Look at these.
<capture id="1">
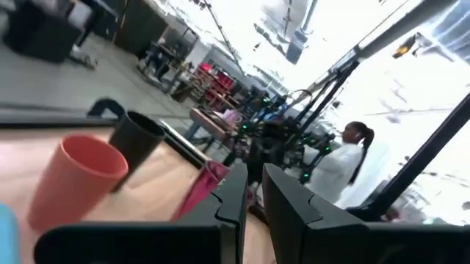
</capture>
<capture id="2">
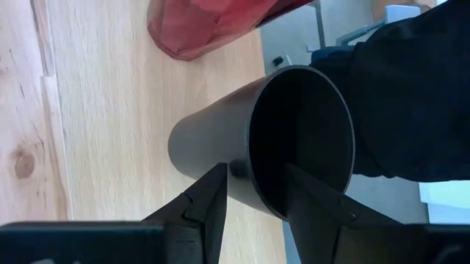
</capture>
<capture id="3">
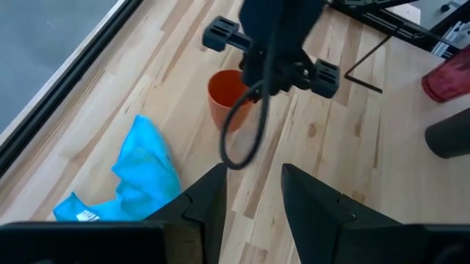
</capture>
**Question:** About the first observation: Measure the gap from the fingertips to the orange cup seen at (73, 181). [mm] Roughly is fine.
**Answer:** 227 mm.

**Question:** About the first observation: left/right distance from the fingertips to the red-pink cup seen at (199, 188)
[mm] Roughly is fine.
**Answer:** 60 mm to the left.

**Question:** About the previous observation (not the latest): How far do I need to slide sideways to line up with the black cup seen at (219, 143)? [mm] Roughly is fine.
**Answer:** 18 mm to the left.

